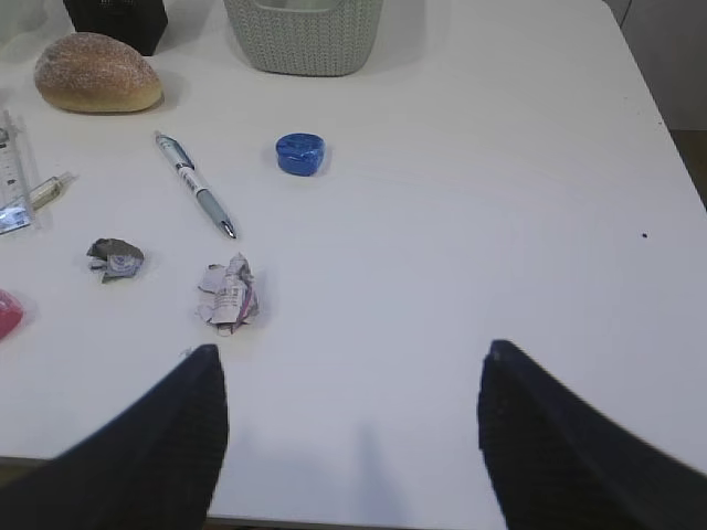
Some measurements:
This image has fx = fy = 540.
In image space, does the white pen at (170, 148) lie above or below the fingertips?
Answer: The white pen at (170, 148) appears above the fingertips in the camera image.
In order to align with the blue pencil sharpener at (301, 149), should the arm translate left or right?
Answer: Hmm, left.
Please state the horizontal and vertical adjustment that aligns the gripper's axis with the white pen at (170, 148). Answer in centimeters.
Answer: To line the gripper up with the white pen at (170, 148) in its own frame, it should move 14.9 cm to the left and 4.7 cm down.
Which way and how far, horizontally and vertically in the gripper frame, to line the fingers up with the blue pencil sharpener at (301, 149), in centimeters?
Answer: The gripper should go 3.5 cm to the left and 4.5 cm down.
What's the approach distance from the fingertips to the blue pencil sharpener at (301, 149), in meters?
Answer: Estimated 0.357 m.
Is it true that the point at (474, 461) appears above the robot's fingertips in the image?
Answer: No.
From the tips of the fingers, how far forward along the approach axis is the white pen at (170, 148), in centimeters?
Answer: Roughly 36.8 cm ahead of the tips.
